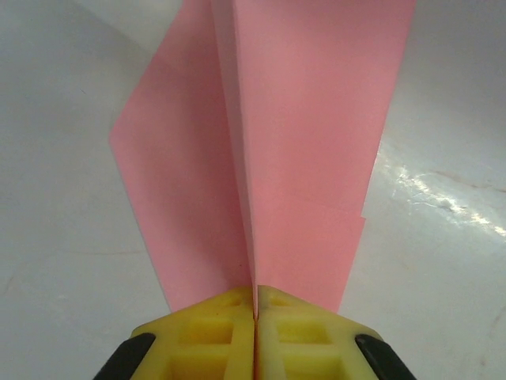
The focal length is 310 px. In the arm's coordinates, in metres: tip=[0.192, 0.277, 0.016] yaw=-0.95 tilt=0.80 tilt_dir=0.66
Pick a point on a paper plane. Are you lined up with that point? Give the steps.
Paper plane: pixel (308, 119)
Spot straight below the gripper: (256, 300)
Offset right in the picture ≈ 0.020 m
Offset up in the picture ≈ 0.066 m
Picture right, in the arm's axes = (cos(yaw), sin(yaw)) = (cos(-0.95), sin(-0.95)) = (0.582, -0.813)
Picture up, in the arm's axes = (-sin(yaw), cos(yaw)) = (0.813, 0.582)
Move = offset right · picture right + offset up · picture up = 0.020 · (0.582, -0.813) + 0.066 · (0.813, 0.582) = (0.065, 0.022) m
New position = tip + move = (0.192, 0.277) + (0.065, 0.022) = (0.257, 0.299) m
Length of the move = √(0.065² + 0.022²) = 0.069 m
Lined up (within 0.02 m)? 0.069 ≥ 0.02, so no
